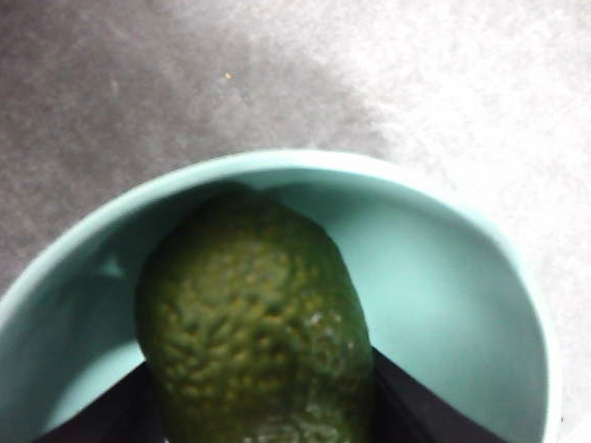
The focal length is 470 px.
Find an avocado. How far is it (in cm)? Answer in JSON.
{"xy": [252, 333], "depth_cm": 8.1}
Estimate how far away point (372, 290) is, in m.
0.136
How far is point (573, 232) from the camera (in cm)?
16.0
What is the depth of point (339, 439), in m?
0.084
